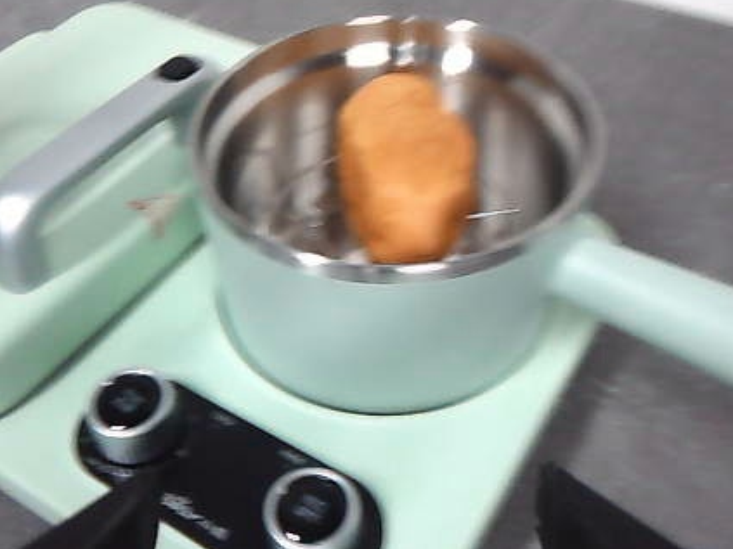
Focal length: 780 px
Distance from the fingertips to the orange-brown potato: 19.0 cm.
